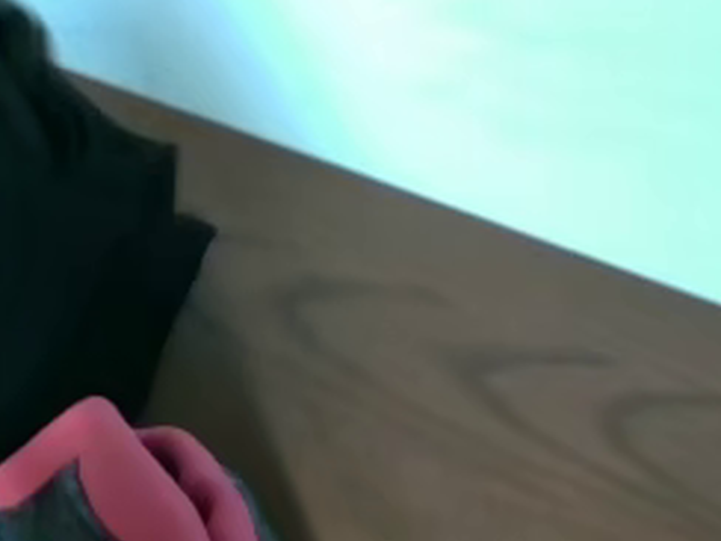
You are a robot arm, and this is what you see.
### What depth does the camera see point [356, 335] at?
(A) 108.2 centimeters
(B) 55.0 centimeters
(B) 55.0 centimeters

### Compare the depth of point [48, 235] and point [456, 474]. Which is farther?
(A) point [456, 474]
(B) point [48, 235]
(A) point [456, 474]

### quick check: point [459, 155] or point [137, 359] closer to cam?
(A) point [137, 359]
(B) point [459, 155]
(A) point [137, 359]

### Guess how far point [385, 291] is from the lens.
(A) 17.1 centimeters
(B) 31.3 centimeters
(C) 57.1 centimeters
(C) 57.1 centimeters

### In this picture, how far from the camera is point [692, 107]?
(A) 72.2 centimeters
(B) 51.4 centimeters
(B) 51.4 centimeters

